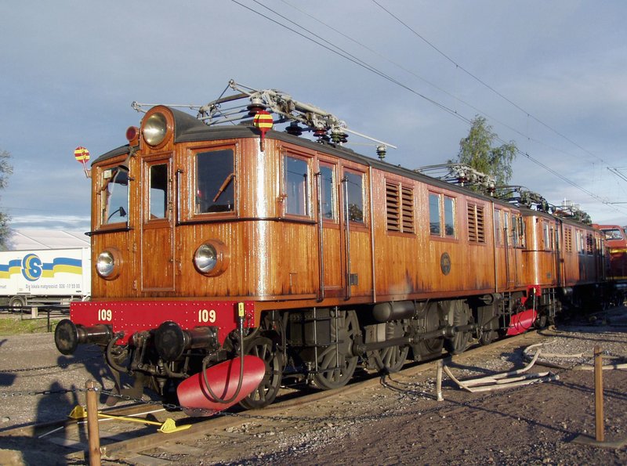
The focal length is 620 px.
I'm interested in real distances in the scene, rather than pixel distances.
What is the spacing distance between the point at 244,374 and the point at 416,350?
543 cm

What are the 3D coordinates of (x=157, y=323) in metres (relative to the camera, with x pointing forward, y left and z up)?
(7.26, 1.82, -1.06)

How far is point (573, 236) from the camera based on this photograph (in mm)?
21156

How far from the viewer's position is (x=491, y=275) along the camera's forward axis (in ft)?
44.7

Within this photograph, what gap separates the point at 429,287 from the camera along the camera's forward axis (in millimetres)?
10664

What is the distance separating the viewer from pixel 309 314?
801cm

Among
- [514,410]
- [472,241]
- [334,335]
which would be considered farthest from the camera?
[472,241]

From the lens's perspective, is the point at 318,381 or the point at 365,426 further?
the point at 318,381

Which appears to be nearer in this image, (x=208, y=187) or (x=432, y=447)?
(x=432, y=447)

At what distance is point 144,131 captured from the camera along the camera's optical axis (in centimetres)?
793

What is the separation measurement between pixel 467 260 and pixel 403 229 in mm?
2840

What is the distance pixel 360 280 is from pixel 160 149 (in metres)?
3.21

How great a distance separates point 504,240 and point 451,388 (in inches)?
272

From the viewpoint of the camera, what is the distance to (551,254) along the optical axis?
17.9m

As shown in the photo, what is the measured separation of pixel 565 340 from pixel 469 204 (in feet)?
14.3

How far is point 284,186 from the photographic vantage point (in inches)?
297

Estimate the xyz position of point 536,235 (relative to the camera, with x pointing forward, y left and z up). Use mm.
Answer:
(16906, -6042, -64)

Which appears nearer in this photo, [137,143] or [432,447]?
[432,447]

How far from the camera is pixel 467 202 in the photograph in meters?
12.7

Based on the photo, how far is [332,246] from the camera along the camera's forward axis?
8227 mm

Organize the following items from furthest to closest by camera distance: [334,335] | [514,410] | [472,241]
[472,241] > [334,335] > [514,410]

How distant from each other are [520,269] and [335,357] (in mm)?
8797

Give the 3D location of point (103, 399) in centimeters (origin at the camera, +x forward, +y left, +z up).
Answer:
(895, 301, -240)
